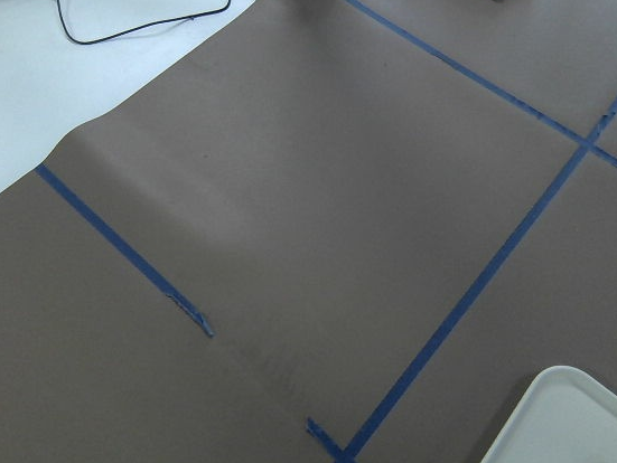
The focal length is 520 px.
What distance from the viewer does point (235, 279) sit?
471 mm

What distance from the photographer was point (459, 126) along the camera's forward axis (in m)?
0.556

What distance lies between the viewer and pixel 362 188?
1.701 feet

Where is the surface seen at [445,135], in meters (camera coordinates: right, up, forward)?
(0.144, 0.101, 0.550)

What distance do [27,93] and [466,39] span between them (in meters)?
0.500

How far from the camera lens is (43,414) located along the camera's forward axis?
16.30 inches

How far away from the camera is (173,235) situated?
0.488 metres

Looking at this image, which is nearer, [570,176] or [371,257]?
[371,257]

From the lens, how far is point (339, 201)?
1.675 feet

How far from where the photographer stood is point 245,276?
473mm

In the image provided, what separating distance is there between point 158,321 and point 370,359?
0.607ft

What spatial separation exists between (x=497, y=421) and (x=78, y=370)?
1.133ft

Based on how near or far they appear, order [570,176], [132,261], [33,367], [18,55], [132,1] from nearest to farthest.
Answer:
[33,367] < [132,261] < [570,176] < [18,55] < [132,1]

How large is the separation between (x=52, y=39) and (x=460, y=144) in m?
0.477

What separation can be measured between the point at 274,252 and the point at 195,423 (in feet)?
0.530

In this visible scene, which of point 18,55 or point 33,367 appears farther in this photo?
point 18,55

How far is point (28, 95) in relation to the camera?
1.827ft

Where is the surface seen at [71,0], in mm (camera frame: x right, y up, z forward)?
(-288, 280, 623)

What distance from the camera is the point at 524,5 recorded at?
0.644 m

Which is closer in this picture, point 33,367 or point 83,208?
point 33,367

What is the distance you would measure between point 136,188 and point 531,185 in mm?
394

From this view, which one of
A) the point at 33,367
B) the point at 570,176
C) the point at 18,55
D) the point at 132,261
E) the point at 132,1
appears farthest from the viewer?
the point at 132,1

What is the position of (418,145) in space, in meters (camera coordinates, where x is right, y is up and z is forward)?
(0.114, 0.089, 0.544)
